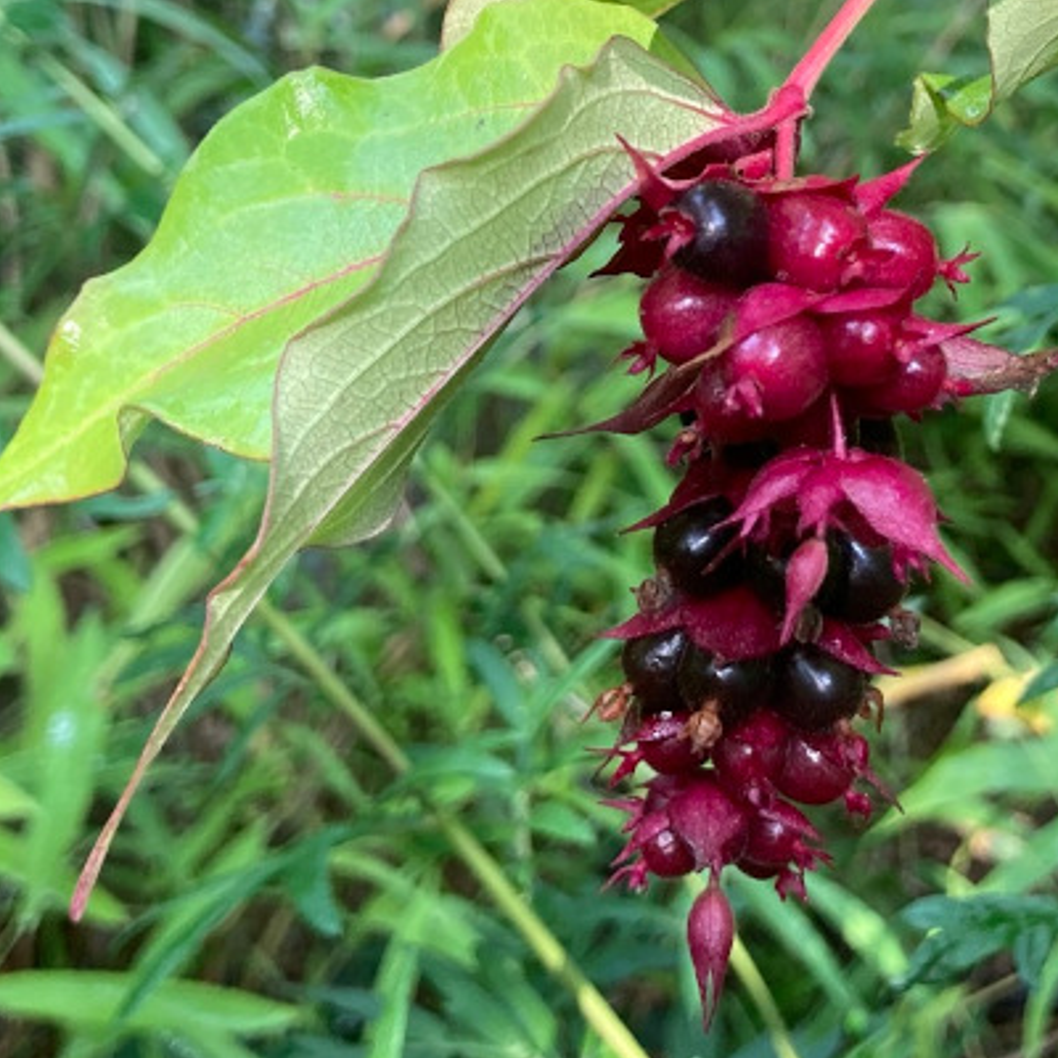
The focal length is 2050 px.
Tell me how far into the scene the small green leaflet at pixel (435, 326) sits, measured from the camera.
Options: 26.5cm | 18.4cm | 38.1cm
18.4cm
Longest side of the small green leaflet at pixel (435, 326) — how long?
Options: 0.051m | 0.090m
0.090m
